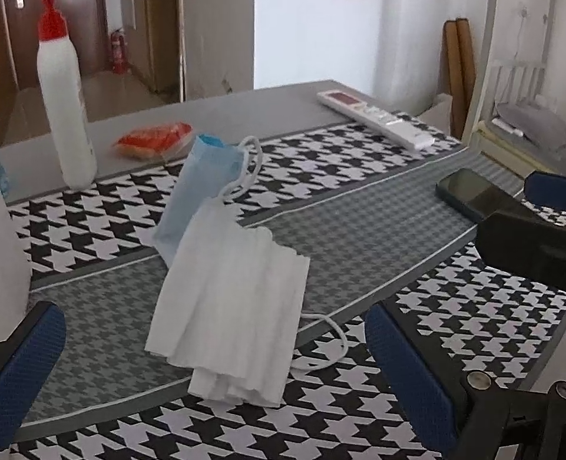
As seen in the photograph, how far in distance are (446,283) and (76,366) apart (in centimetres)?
26.3

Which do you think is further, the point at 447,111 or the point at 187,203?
the point at 447,111

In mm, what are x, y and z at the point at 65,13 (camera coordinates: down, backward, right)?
(-2094, -2565, -2026)

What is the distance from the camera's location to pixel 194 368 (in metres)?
0.175

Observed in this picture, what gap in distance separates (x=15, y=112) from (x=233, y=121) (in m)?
2.975

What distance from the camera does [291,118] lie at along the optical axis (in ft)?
1.563

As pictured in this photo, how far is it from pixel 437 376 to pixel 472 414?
0.016m

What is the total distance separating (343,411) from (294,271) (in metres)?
0.103

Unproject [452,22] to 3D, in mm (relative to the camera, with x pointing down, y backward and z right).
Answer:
(-1243, -1837, 1139)

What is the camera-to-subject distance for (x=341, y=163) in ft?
1.276

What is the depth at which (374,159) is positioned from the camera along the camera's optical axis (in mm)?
405

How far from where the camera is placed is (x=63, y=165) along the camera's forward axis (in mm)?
290

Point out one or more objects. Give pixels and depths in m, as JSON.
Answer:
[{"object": "remote control", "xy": [374, 117], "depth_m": 0.459}, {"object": "white face mask", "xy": [232, 315], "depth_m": 0.208}, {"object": "houndstooth table cloth", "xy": [212, 453], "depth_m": 0.155}, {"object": "blue face mask", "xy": [197, 194], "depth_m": 0.231}, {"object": "orange packet", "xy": [156, 139], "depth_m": 0.355}]

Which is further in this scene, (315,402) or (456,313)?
(456,313)

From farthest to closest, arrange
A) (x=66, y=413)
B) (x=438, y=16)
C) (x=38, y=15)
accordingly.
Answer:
(x=38, y=15)
(x=438, y=16)
(x=66, y=413)

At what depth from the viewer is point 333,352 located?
0.211 m

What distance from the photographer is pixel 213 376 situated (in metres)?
0.175

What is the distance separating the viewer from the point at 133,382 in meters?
0.179
